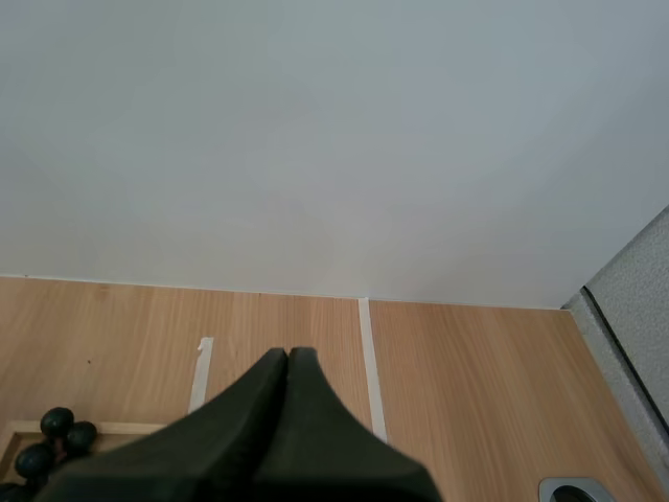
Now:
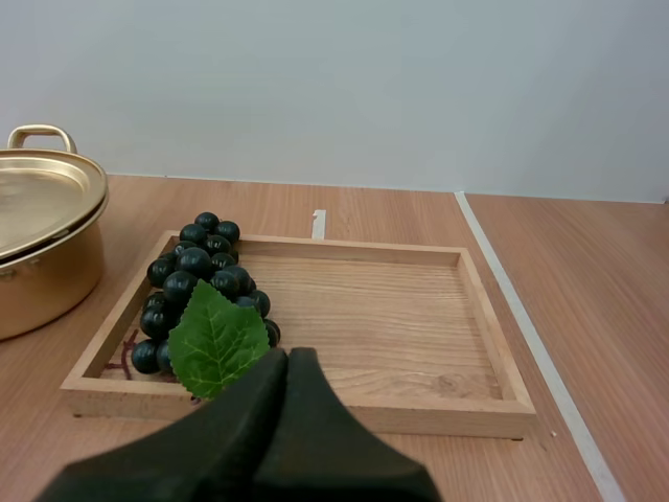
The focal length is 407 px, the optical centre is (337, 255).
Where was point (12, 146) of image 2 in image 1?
out of view
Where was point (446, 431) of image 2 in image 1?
out of view
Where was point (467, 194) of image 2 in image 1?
[372, 300]
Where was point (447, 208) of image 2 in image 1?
[347, 327]
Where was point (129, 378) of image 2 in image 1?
out of view
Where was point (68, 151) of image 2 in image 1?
out of view
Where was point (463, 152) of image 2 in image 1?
[368, 267]
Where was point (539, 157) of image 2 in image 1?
[447, 273]
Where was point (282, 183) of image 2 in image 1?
[169, 286]
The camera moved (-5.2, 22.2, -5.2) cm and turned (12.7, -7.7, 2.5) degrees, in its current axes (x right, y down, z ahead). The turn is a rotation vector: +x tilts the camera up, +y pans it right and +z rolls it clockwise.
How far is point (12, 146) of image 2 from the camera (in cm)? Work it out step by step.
In image 1: out of view, so can't triangulate
Depth ≈ 34.3 cm
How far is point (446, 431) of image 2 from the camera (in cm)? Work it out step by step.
In image 1: out of view, so can't triangulate
Depth ≈ 23.2 cm
